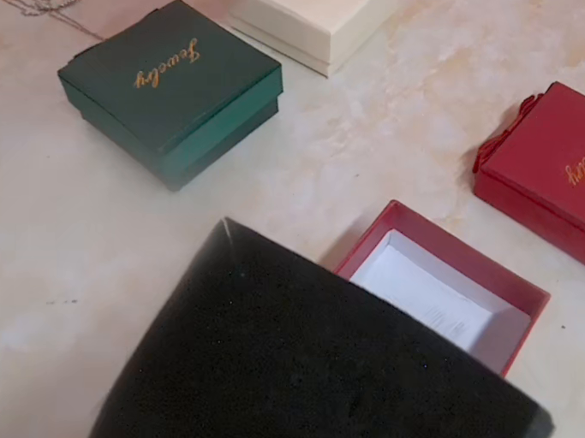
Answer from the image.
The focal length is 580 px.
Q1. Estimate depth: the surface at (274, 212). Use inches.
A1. 11.9

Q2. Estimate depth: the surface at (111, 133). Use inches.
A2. 12.5

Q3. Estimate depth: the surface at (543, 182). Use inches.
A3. 11.0

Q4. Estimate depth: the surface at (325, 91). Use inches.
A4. 14.0

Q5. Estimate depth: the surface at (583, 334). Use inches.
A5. 10.0

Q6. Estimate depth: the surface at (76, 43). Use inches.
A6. 15.2

